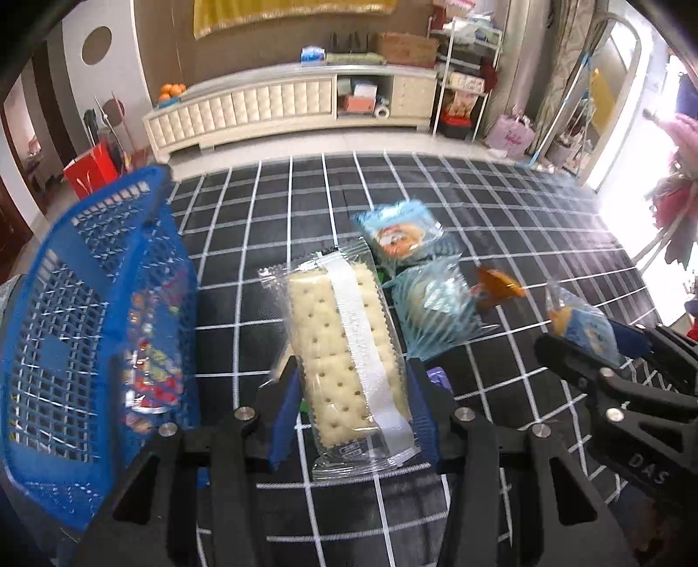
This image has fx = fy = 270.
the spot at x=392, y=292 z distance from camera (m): 0.235
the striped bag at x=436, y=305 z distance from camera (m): 0.198
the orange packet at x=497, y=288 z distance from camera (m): 0.156
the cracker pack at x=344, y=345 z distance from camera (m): 0.112
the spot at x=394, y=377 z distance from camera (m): 0.109
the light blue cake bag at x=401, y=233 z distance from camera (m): 0.241
